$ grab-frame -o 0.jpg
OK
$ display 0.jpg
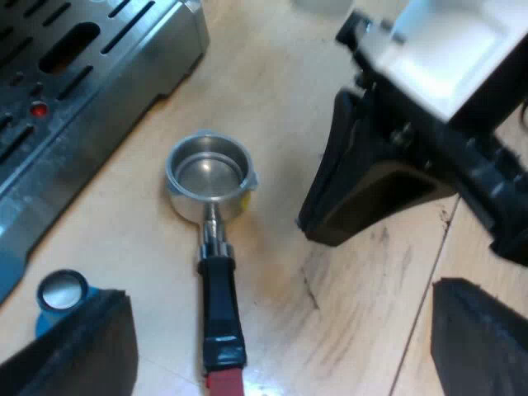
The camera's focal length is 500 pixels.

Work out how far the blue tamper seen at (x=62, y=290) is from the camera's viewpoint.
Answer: Approximately 25.4 cm
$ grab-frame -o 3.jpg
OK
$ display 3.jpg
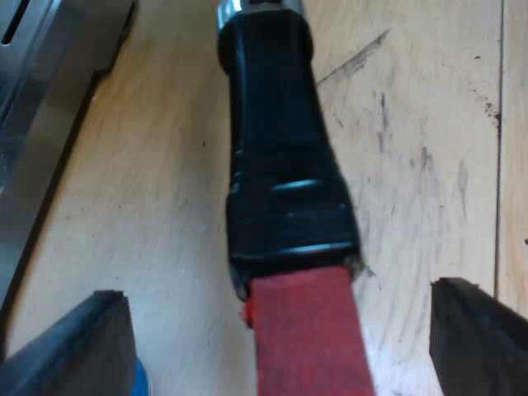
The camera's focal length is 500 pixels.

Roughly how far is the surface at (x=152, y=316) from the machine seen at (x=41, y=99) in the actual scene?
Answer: Approximately 12.4 cm
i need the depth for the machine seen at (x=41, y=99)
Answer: Approximately 25.6 cm
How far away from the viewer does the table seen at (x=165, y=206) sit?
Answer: Approximately 28.5 cm
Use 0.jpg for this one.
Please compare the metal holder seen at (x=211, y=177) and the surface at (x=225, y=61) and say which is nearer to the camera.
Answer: The metal holder seen at (x=211, y=177)
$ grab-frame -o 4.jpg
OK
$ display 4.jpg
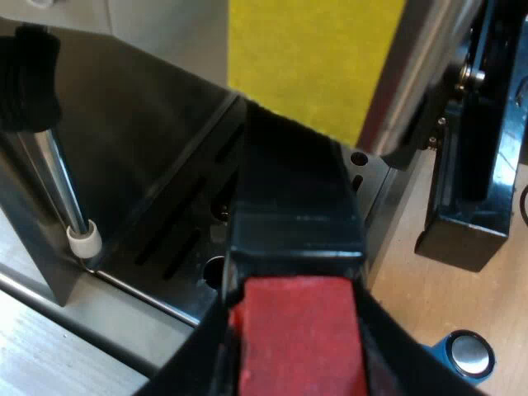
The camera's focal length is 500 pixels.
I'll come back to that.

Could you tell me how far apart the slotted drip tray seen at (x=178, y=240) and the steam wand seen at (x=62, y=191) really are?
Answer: Approximately 8.0 cm
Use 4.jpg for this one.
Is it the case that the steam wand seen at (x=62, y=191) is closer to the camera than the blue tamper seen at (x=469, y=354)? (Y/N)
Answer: Y
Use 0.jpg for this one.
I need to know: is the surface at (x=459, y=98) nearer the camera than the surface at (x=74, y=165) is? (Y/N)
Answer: Y
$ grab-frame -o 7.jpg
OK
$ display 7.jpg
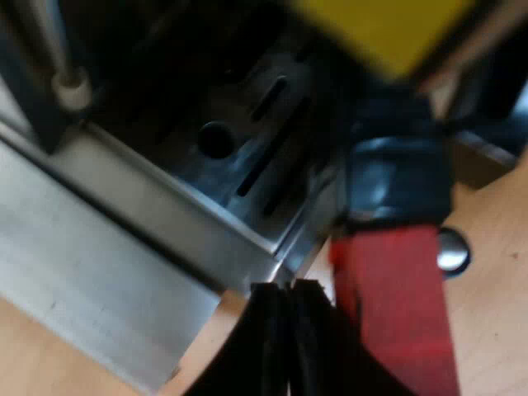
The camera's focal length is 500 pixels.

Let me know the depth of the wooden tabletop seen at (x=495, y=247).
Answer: Approximately 31.8 cm
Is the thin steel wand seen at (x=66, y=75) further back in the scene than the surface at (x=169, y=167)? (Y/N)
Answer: N
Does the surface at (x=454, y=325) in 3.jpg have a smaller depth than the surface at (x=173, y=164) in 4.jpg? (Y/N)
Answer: Y
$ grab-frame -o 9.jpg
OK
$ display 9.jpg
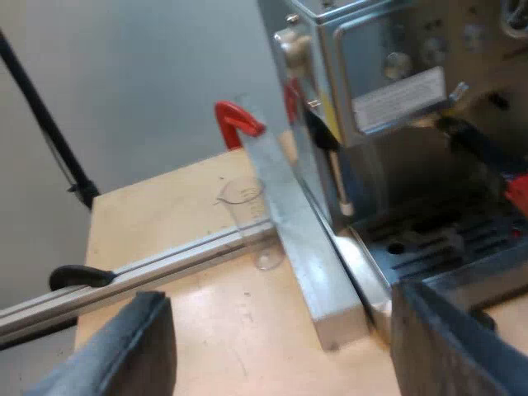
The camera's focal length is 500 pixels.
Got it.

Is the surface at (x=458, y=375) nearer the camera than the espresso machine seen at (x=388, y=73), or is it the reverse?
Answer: The surface at (x=458, y=375)
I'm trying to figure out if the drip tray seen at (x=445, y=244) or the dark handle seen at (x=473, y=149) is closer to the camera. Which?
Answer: The dark handle
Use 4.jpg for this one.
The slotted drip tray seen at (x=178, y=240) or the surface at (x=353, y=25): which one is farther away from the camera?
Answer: The slotted drip tray seen at (x=178, y=240)
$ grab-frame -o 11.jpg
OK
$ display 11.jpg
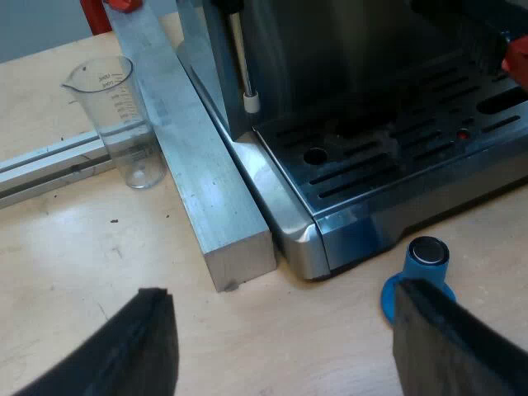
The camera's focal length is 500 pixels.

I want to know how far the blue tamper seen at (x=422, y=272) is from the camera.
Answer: Approximately 30.8 cm
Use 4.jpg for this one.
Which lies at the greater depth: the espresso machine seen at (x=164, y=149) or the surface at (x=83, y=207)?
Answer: The espresso machine seen at (x=164, y=149)
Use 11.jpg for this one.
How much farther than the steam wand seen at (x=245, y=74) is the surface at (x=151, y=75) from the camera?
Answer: Approximately 11.7 cm
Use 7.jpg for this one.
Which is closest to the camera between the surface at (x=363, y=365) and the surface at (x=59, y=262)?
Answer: The surface at (x=363, y=365)
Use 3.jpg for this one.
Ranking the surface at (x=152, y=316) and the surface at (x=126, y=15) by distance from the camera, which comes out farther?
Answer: The surface at (x=126, y=15)
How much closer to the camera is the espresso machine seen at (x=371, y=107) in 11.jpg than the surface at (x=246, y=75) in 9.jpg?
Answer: 79.3 cm
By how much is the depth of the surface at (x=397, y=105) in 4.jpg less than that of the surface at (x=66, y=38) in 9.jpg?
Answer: 100.2 cm
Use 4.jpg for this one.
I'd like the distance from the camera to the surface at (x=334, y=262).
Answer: Approximately 9.0 cm
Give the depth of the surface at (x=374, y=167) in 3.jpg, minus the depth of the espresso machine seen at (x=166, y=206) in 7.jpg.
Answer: 7.0 cm
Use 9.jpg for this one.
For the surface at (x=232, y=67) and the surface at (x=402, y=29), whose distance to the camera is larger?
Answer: The surface at (x=232, y=67)
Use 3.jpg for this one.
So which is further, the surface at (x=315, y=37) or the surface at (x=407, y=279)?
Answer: The surface at (x=315, y=37)
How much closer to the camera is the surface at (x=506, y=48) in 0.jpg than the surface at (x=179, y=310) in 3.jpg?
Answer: 9.3 cm
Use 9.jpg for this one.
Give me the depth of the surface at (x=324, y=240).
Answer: Approximately 56.3 cm
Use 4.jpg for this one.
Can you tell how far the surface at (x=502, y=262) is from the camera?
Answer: Approximately 35.0 cm
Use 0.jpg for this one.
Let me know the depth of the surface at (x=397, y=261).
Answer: Approximately 37.1 cm
